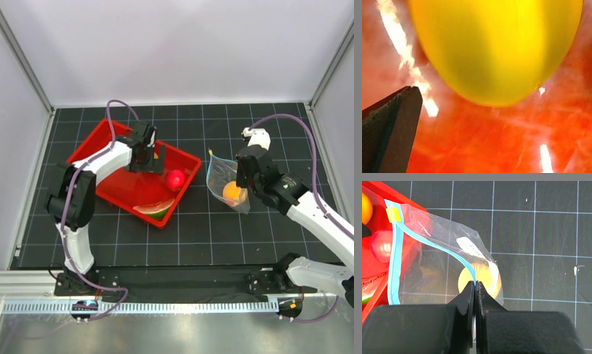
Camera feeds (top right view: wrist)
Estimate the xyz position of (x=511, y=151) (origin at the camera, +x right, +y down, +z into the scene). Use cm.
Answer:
(2.3, 4.1, 20.6)

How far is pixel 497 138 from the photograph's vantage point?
20.2 cm

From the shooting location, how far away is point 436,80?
183 mm

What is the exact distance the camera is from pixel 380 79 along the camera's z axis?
7.28 inches

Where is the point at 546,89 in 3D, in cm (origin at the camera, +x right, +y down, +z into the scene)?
(4.1, 0.2, 18.3)

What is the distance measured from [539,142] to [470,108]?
50 millimetres

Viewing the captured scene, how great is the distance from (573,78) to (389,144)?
10.9 cm

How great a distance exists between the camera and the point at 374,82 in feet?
0.609

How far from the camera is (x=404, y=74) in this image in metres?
0.183

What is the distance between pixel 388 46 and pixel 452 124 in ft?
0.197

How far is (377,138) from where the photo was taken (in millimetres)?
110

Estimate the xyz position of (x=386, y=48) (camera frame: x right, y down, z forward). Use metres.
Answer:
(-0.048, -0.021, 0.175)

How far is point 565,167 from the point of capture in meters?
0.213

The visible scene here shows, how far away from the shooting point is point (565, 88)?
0.600ft

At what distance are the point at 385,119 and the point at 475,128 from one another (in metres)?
0.090

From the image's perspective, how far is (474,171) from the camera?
8.51 inches

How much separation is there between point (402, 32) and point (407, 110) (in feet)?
0.168
